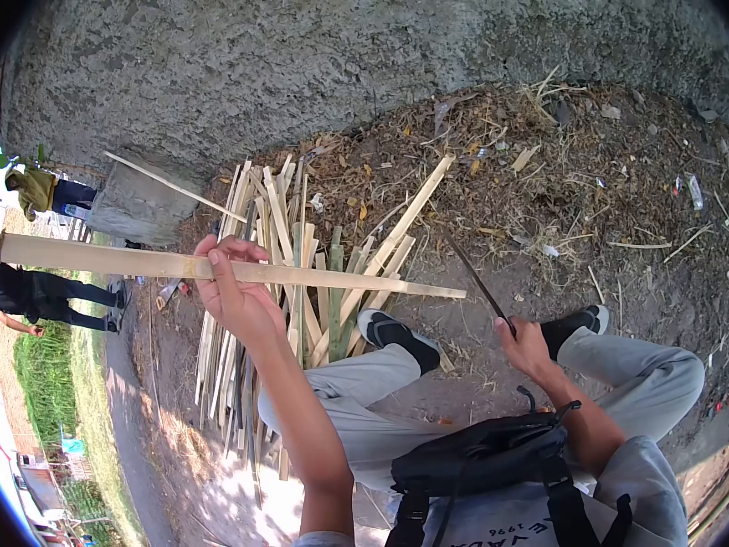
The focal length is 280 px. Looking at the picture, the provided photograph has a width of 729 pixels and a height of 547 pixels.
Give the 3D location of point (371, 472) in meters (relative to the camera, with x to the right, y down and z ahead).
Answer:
(0.008, 0.352, 0.408)

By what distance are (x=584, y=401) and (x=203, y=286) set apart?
0.565 metres

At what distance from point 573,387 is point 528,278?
403 mm

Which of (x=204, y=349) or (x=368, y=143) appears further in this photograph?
(x=204, y=349)

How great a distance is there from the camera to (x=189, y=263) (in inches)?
9.74

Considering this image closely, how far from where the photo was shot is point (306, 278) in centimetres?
37.3

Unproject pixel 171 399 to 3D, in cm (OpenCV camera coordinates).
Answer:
(-122.2, 78.3, 133.1)

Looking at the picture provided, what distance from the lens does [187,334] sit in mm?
1295

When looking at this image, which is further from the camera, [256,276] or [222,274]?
[256,276]

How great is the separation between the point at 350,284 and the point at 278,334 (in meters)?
0.156

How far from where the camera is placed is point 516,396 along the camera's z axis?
2.062 feet

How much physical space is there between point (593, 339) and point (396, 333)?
510 millimetres

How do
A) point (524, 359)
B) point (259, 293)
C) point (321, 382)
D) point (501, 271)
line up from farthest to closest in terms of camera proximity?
point (501, 271) > point (321, 382) > point (524, 359) > point (259, 293)

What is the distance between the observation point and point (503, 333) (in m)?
0.438

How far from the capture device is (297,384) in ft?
1.061

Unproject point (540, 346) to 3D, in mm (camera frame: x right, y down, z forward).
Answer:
(296, 124, 398)

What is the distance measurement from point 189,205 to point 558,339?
1603 mm

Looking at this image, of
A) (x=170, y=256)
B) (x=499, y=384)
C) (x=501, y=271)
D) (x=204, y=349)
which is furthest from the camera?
(x=204, y=349)

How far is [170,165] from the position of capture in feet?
3.471

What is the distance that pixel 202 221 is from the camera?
47.37 inches

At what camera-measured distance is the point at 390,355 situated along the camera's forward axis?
66.2 centimetres

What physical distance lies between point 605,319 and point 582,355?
0.211m

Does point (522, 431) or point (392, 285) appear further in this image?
point (392, 285)
